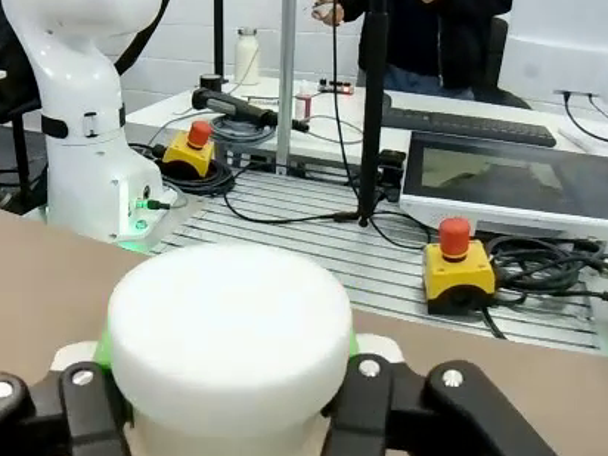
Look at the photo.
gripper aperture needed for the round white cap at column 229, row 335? Roughly 4.7 centimeters
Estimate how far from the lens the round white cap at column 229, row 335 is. Roughly 9.9 centimeters
